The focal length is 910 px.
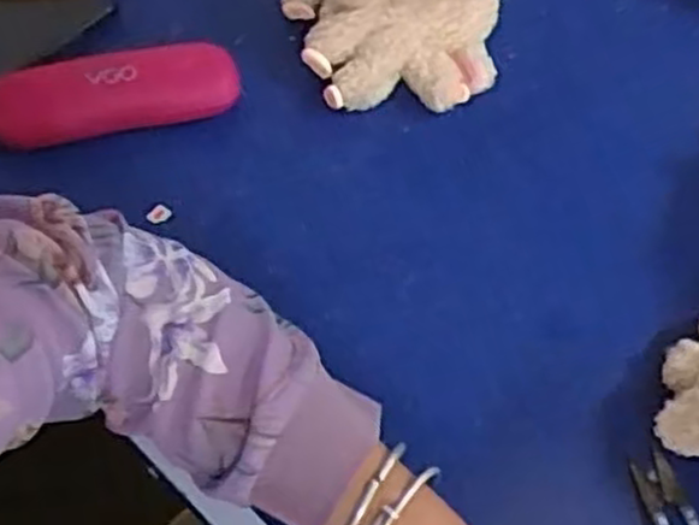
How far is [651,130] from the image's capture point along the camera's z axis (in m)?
0.603

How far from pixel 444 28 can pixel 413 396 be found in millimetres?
239

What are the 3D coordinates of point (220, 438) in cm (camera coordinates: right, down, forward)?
(-5.8, 8.0, 41.0)

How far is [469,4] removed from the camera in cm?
58.7

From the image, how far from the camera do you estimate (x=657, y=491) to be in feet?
1.525

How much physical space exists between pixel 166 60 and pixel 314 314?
18.0 cm

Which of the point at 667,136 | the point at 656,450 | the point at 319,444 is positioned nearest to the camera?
the point at 319,444

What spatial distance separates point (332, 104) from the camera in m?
0.574

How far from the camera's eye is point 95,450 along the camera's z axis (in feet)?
2.089

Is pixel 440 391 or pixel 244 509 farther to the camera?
pixel 440 391

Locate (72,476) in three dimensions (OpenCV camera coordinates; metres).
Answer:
(-0.194, 0.150, 0.636)

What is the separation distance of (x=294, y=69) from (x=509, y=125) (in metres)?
0.143

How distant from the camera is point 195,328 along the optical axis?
416 millimetres

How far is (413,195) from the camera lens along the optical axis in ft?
1.837

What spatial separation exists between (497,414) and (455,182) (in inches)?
5.88

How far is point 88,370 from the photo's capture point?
39.5 centimetres

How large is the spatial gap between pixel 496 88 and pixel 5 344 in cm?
36.5

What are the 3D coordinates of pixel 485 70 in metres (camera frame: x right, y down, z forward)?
(0.088, -0.124, 0.589)

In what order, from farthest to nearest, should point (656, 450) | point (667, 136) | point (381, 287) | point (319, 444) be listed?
point (667, 136) > point (381, 287) > point (656, 450) > point (319, 444)

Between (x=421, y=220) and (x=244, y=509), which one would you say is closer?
(x=244, y=509)

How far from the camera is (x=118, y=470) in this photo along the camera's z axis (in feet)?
2.116

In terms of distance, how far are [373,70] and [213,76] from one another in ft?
0.328

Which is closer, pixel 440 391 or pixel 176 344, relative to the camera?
pixel 176 344
